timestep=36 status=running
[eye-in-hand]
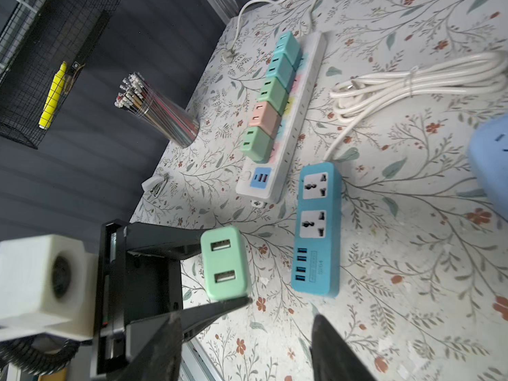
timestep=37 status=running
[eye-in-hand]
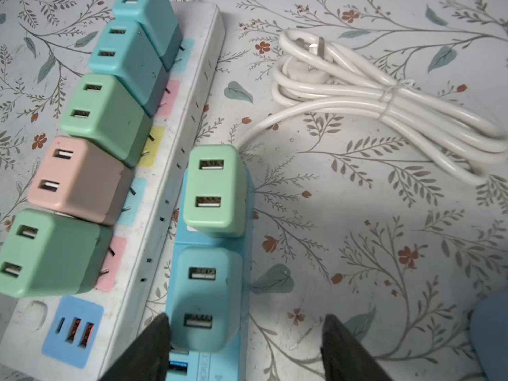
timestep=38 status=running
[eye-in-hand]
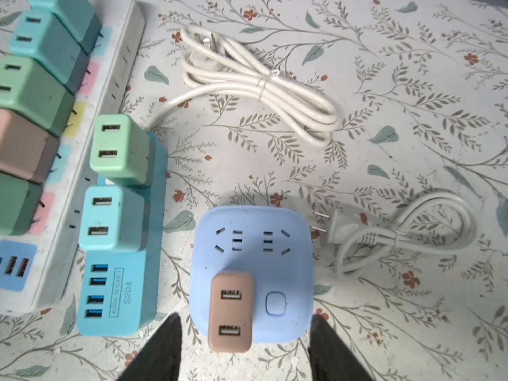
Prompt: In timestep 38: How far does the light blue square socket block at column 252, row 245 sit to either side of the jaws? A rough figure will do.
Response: 6 mm right.

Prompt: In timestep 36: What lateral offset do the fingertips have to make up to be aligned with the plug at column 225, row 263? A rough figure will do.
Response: 12 mm left.

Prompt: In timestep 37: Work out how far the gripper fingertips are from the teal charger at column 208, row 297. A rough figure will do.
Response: 19 mm.

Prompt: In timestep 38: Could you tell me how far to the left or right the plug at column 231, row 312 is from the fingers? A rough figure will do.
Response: 7 mm left.

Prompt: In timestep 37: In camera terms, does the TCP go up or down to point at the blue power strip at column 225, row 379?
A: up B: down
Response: B

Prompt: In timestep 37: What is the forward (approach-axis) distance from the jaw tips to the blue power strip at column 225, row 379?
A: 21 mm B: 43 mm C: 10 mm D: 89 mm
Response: C

